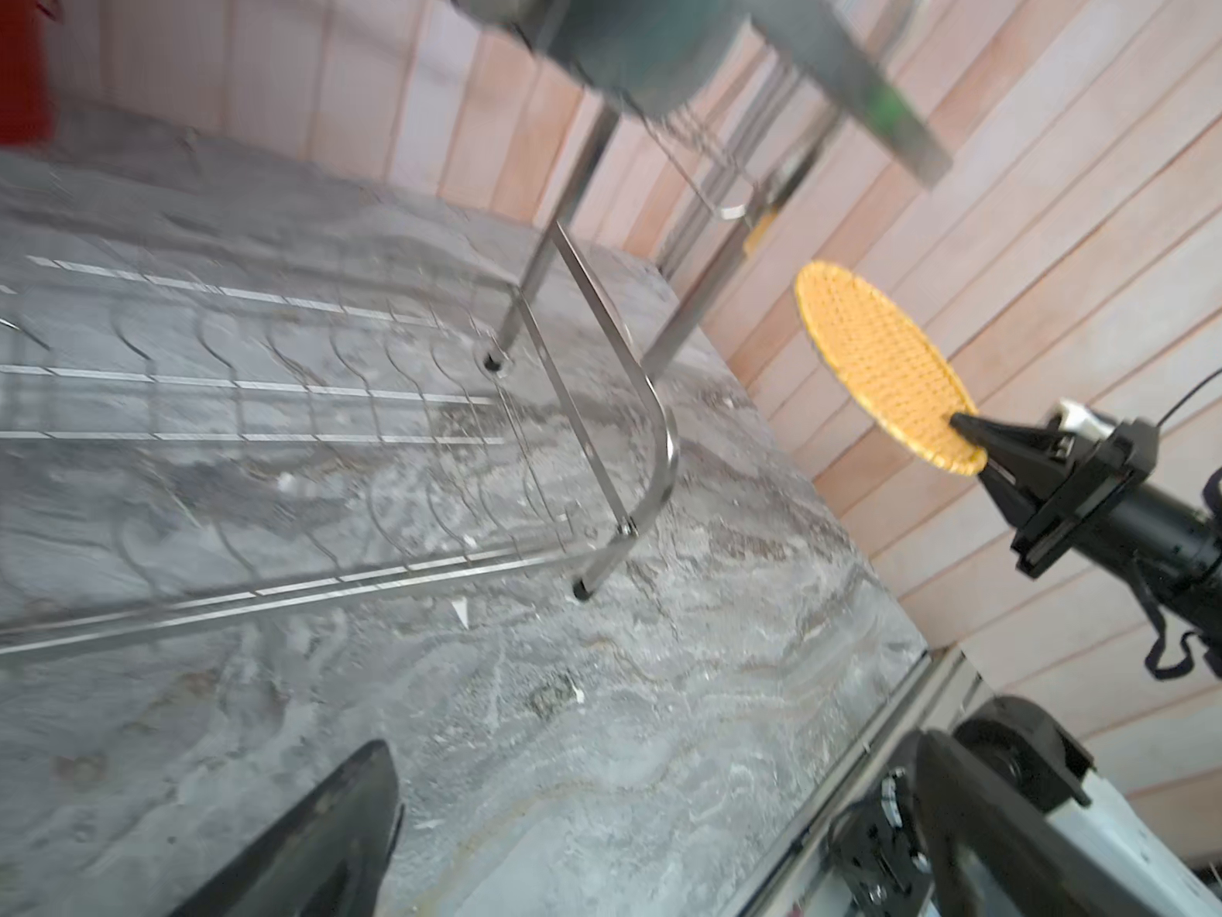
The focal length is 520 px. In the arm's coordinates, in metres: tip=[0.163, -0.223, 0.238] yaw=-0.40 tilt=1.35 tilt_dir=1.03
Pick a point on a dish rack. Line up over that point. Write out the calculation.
Dish rack: pixel (242, 431)
Where the gripper would land: below the image
Error right in the image ≈ -0.162 m
Error up in the image ≈ 0.228 m
Image right, in the arm's axes = (cos(yaw), sin(yaw)) = (cos(-0.40), sin(-0.40)) = (0.921, -0.389)
Image up, in the arm's axes = (-sin(yaw), cos(yaw)) = (0.389, 0.921)
Move = error right * image right + error up * image up = -0.162 * (0.921, -0.389) + 0.228 * (0.389, 0.921) = (-0.061, 0.273) m
Goal = tip + move = (0.163, -0.223) + (-0.061, 0.273) = (0.102, 0.050) m
Length of the move = sqrt((-0.061)^2 + 0.273^2) = 0.280 m
Already lined up (within 0.02 m)? 0.280 >= 0.02, so no
